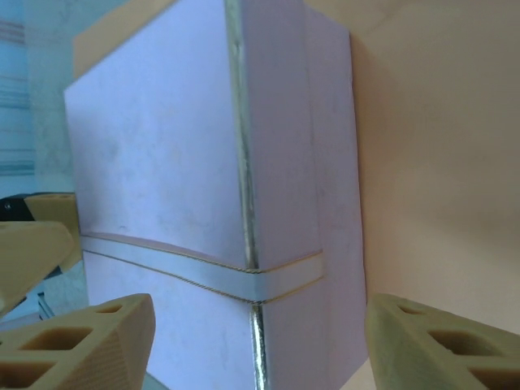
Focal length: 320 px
how to center the jaws on the box at x=187, y=154? left or right, up or down, how much
Roughly is fine.
Answer:
2 centimeters to the left and 4 centimeters up
Given the gripper's current pointing direction, how far ahead of the fingertips is the box at x=187, y=154? Roughly is fine.
Answer:
3 centimeters
